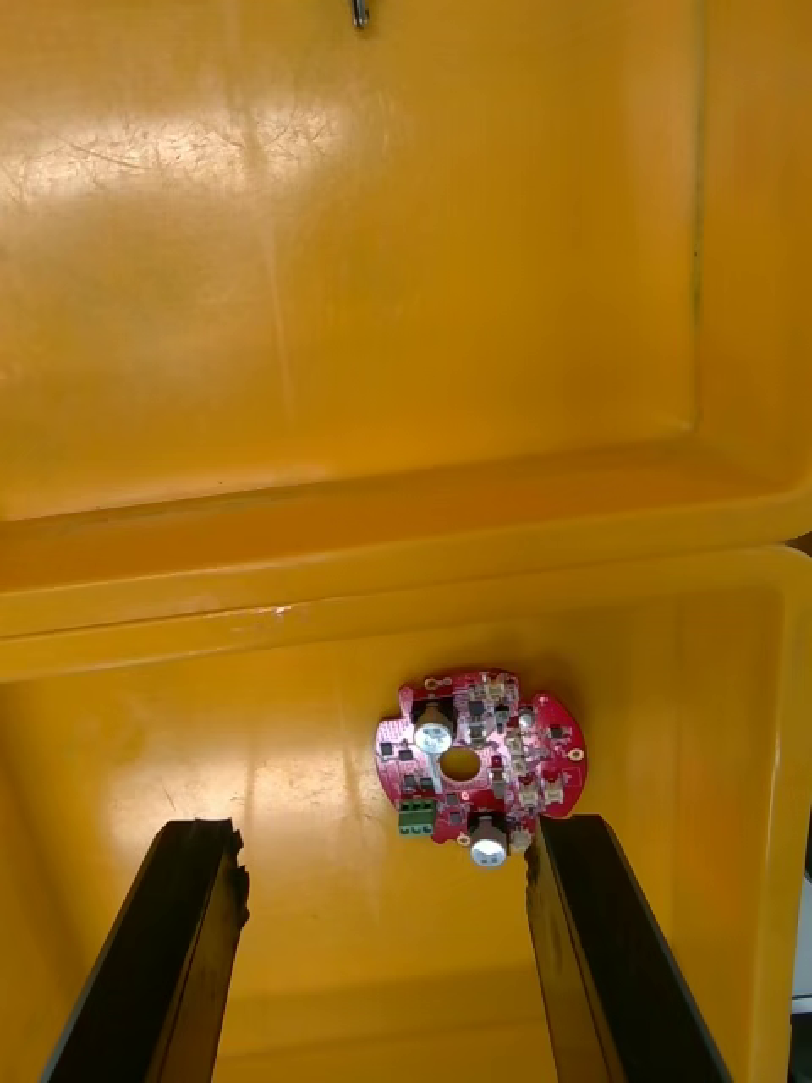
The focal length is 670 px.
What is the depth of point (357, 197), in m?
0.226
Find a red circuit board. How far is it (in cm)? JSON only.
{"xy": [523, 762], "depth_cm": 28.5}
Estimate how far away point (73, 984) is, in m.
0.321
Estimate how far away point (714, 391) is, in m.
0.242
